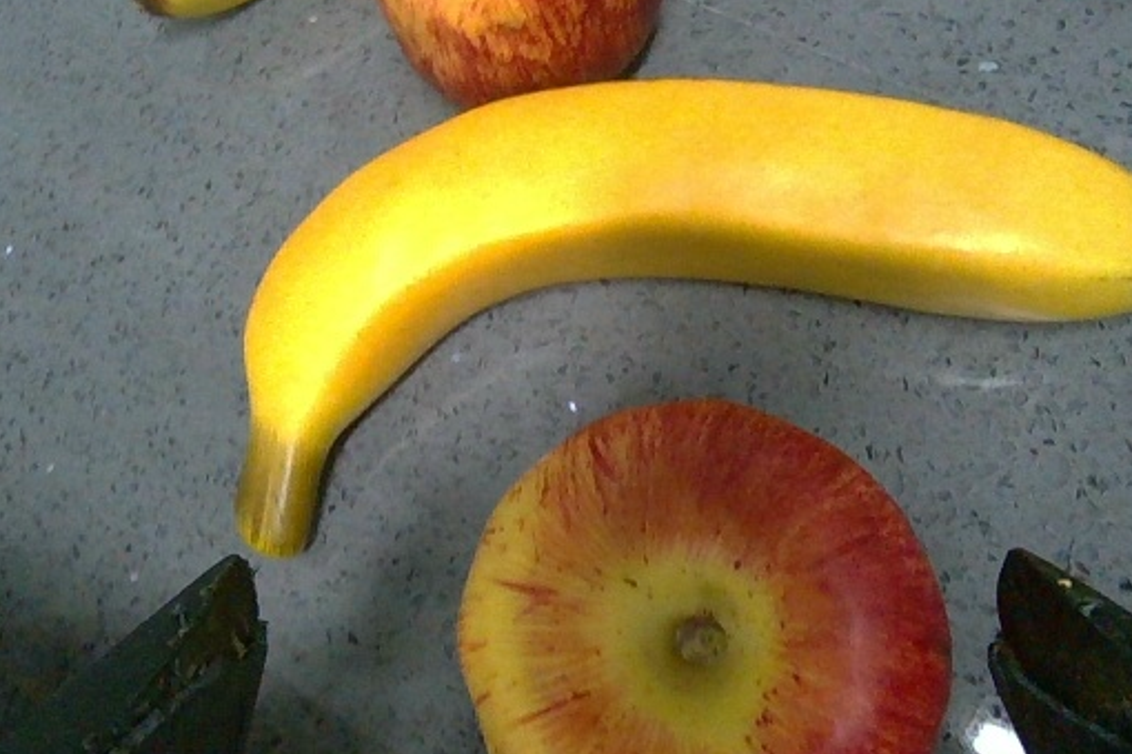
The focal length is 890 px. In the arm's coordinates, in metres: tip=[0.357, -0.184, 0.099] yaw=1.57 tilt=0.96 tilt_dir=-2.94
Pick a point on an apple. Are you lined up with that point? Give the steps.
Apple: pixel (704, 626)
Where the gripper would land if it went straight down: (631, 591)
Offset right in the image ≈ 0.009 m
Offset up in the image ≈ -0.005 m
Image right, in the arm's axes = (cos(yaw), sin(yaw)) = (cos(1.57), sin(1.57)) = (0.001, 1.000)
Image up, in the arm's axes = (-sin(yaw), cos(yaw)) = (-1.000, 0.001)
Move = offset right × image right + offset up × image up = 0.009 × (0.001, 1.000) + (-0.005) × (-1.000, 0.001) = (0.005, 0.009) m
Target = tip + move = (0.357, -0.184) + (0.005, 0.009) = (0.362, -0.175) m
Length of the move = √(0.005² + 0.009²) = 0.010 m
Lined up (within 0.02 m)? 0.010 < 0.02, so yes
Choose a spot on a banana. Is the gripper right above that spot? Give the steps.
Banana: pixel (813, 189)
Where the gripper would land if it went straight down: (631, 591)
Offset right in the image ≈ 0.032 m
Offset up in the image ≈ 0.076 m
Image right, in the arm's axes = (cos(yaw), sin(yaw)) = (cos(1.57), sin(1.57)) = (0.001, 1.000)
Image up, in the arm's axes = (-sin(yaw), cos(yaw)) = (-1.000, 0.001)
Move = offset right × image right + offset up × image up = 0.032 × (0.001, 1.000) + 0.076 × (-1.000, 0.001) = (-0.076, 0.032) m
Target = tip + move = (0.357, -0.184) + (-0.076, 0.032) = (0.281, -0.152) m
Length of the move = √((-0.076)² + 0.032²) = 0.082 m
Lined up (within 0.02 m)? 0.082 ≥ 0.02, so no
